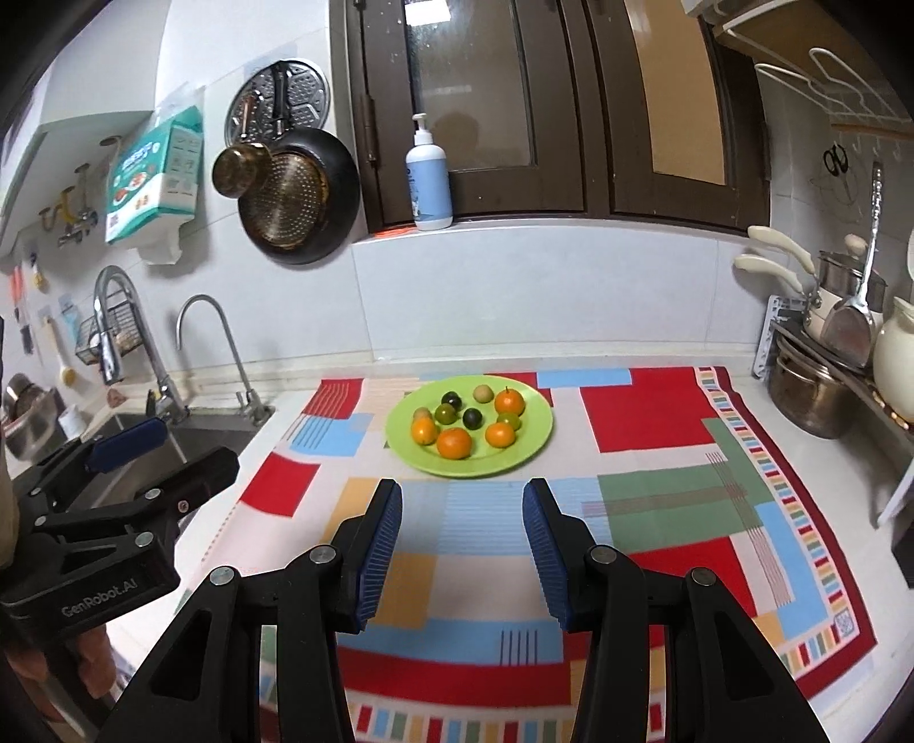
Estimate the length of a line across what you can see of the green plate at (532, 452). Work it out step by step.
Actual span ≈ 22.0 cm
Edge pixels: (385, 426), (553, 426)
Span in the image = 553 - 385 = 168 px
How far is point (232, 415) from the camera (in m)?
0.595
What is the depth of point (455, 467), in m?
0.387
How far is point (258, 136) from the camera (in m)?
0.366
